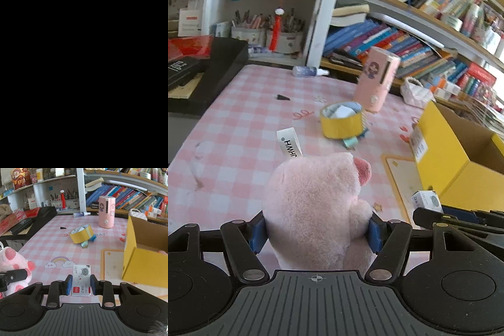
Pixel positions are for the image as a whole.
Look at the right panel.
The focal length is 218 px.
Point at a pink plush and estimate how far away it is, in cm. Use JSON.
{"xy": [317, 208], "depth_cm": 11.0}
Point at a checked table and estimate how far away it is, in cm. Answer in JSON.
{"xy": [247, 121], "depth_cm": 40.1}
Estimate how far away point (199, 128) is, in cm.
35.3
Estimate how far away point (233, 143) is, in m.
0.35
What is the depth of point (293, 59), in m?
0.75
